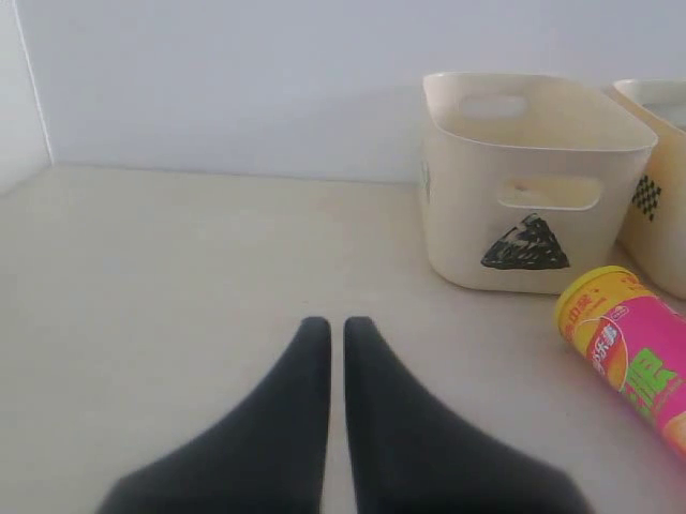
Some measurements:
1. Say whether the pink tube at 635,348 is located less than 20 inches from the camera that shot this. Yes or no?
yes
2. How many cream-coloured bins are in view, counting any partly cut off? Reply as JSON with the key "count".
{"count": 2}
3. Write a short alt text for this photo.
Robot gripper over a table with storage containers
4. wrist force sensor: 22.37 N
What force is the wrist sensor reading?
The wrist force sensor reads 22.37 N.
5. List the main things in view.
gripper fingers, two bins, a colourful can, a table, a wall
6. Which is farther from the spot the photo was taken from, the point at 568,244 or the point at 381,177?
the point at 381,177
